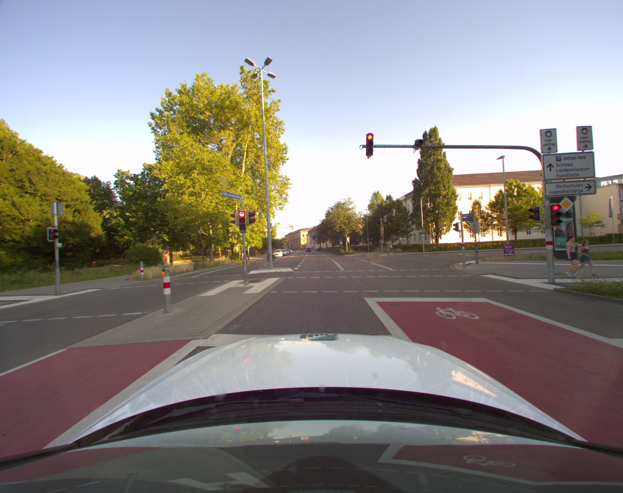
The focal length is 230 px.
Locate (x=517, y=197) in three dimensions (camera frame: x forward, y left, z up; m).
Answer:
(38.62, -33.44, 7.73)

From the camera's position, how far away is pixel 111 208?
149ft

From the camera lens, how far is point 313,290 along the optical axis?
8.23 m

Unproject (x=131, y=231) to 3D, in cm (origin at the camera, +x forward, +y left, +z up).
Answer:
(3932, 3103, 228)

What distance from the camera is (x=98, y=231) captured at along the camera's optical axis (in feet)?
101

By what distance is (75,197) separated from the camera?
27804 mm

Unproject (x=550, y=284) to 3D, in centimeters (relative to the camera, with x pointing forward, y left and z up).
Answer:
(856, -862, -143)

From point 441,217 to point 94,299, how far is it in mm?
41613

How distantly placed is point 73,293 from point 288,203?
33.5 m

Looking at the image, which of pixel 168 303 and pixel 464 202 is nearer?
pixel 168 303

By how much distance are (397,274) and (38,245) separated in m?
35.8

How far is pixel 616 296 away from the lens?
626 cm

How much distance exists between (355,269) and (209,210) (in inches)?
673

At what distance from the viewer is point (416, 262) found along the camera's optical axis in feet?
64.8

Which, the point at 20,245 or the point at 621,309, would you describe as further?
the point at 20,245

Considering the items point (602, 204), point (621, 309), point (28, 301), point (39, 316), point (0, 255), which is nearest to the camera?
point (621, 309)

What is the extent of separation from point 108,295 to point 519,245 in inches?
1888

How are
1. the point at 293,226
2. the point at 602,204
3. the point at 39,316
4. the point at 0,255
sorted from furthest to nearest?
the point at 602,204, the point at 293,226, the point at 0,255, the point at 39,316

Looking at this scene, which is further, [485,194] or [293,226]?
[485,194]

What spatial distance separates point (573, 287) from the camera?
7.43 m

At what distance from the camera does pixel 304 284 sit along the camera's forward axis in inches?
382

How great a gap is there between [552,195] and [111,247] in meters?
60.9

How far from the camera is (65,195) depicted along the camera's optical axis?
89.2ft
